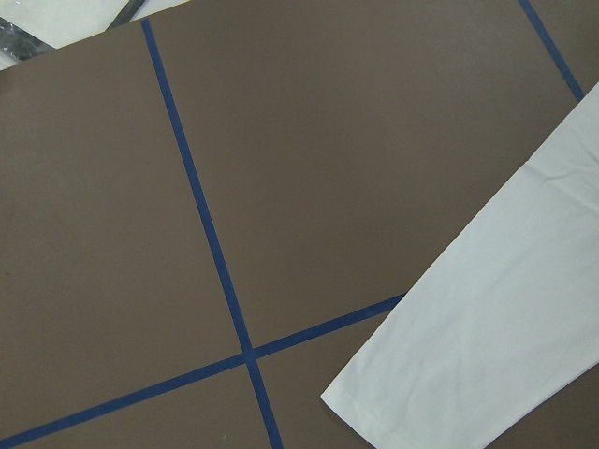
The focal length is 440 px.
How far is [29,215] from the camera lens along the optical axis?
45.5 cm

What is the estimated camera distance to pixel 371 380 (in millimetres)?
392

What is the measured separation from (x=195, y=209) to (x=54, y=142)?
7.02 inches

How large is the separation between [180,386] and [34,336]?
15.6 centimetres

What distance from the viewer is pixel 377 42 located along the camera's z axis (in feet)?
1.557

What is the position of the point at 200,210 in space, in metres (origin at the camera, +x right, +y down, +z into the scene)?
(-0.101, -0.016, 0.443)

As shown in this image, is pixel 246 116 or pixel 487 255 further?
pixel 246 116

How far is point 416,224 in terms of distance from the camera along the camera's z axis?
0.424 metres

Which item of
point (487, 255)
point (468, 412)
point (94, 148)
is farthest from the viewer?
point (94, 148)

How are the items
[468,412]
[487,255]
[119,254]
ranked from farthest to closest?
[119,254] > [487,255] > [468,412]

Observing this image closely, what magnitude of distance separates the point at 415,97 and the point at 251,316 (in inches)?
11.01

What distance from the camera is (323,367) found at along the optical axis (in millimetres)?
399

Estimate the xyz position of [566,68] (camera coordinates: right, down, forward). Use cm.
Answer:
(27.8, -16.5, 45.2)

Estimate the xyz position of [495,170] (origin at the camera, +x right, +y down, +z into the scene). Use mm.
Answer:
(194, -56, 431)

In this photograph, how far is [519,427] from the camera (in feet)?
1.232

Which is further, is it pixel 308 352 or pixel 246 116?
pixel 246 116

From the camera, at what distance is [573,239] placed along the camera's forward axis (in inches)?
16.12

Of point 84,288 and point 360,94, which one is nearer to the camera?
point 84,288

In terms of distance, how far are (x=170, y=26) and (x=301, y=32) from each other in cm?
15.1

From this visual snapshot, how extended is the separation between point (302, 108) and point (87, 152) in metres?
0.236

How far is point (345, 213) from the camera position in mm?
432

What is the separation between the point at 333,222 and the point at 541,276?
0.199 m

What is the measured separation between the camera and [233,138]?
0.459m
